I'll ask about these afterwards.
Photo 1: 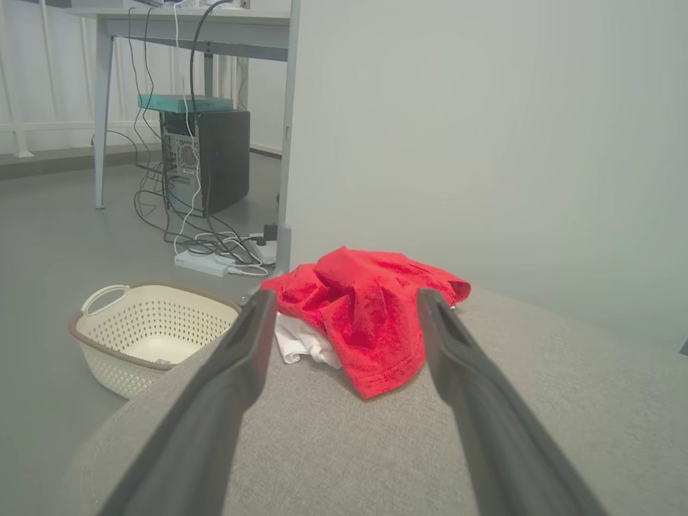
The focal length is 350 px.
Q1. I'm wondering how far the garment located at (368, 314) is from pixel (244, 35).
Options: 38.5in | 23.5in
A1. 38.5in

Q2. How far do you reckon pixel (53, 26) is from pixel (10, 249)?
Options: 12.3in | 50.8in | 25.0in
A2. 50.8in

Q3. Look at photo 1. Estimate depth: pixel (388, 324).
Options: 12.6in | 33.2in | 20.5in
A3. 12.6in

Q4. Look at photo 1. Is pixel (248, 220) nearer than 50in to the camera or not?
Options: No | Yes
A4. No

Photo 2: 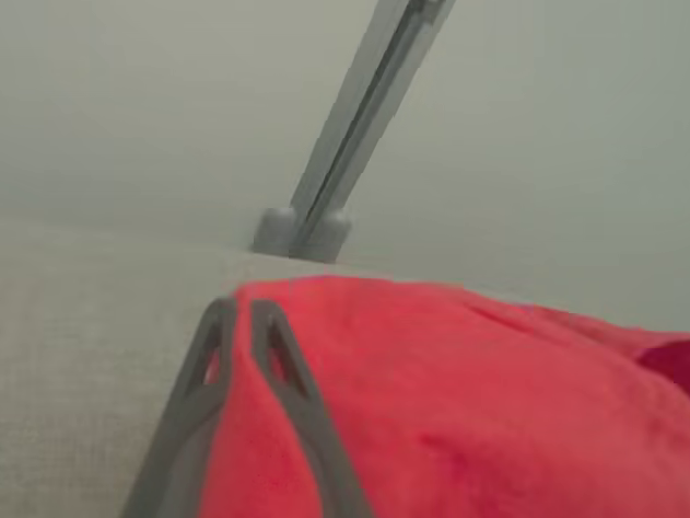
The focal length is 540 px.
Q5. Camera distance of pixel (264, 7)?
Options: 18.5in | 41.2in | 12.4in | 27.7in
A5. 18.5in

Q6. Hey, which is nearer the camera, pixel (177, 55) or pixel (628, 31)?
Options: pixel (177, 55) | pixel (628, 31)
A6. pixel (177, 55)

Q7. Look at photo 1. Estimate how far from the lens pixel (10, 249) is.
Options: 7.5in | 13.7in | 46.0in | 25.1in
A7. 46.0in

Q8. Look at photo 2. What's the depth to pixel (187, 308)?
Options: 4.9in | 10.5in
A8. 10.5in

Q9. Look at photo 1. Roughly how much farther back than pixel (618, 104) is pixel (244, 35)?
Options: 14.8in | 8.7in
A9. 14.8in

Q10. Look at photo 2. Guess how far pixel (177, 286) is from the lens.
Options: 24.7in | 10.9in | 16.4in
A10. 10.9in

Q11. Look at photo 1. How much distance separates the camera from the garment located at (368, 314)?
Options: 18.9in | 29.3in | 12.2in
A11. 12.2in

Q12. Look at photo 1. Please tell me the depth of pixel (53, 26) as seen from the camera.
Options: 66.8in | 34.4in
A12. 66.8in

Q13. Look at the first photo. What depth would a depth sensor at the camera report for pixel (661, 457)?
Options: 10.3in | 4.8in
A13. 10.3in

